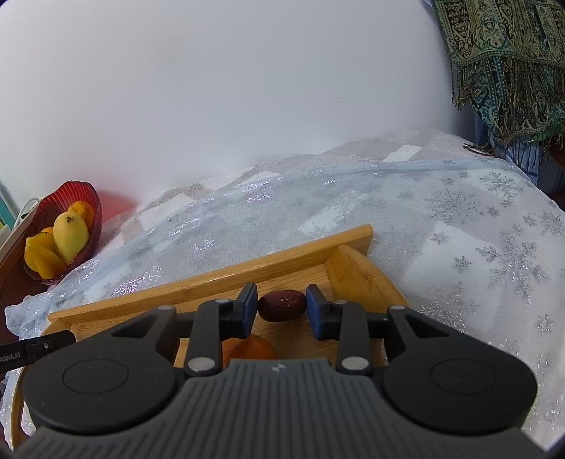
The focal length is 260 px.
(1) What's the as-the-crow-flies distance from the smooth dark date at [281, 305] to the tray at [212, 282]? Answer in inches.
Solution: 3.5
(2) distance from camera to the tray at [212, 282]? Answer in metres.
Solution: 0.204
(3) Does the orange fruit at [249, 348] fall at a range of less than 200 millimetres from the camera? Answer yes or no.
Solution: yes
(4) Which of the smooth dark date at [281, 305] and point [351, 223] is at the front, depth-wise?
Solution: smooth dark date at [281, 305]
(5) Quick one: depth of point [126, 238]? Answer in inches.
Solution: 14.9
